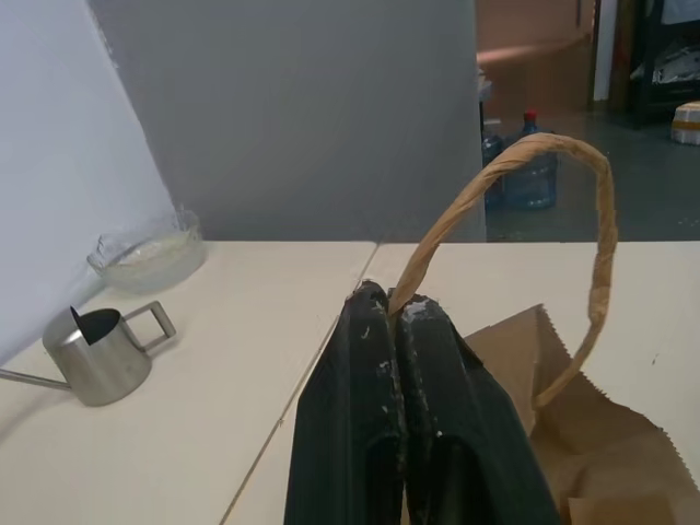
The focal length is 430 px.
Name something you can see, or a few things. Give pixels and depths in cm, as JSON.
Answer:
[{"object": "small watering can", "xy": [98, 351], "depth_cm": 40.9}]

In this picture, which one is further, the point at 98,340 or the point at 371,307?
the point at 98,340

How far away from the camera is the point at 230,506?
0.308 m

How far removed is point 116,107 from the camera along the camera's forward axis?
2.289ft

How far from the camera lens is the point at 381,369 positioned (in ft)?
0.216

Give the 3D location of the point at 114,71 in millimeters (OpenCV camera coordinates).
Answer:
(-388, -315, 694)

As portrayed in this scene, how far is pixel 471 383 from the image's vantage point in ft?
0.214

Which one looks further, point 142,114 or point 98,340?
point 142,114

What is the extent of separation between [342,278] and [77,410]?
0.322 metres

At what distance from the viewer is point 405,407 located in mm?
65

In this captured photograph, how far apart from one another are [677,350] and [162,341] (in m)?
0.489

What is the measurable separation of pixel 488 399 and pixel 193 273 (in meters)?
0.638

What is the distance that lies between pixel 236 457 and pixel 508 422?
33.3cm

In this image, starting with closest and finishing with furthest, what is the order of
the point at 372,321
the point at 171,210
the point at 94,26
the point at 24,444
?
1. the point at 372,321
2. the point at 24,444
3. the point at 94,26
4. the point at 171,210

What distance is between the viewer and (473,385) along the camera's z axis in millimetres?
65

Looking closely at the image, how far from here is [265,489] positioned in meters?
0.313

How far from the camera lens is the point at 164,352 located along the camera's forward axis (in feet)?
1.588

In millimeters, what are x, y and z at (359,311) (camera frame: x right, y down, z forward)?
(2, 9, 79)
